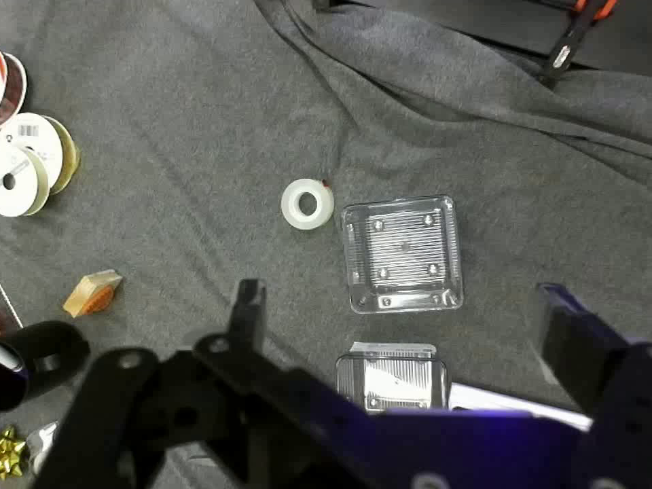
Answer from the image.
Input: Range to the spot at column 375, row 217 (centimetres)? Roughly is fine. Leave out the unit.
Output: 51
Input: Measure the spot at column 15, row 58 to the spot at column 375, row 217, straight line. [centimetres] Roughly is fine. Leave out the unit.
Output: 48
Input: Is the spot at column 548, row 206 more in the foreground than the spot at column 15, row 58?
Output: yes
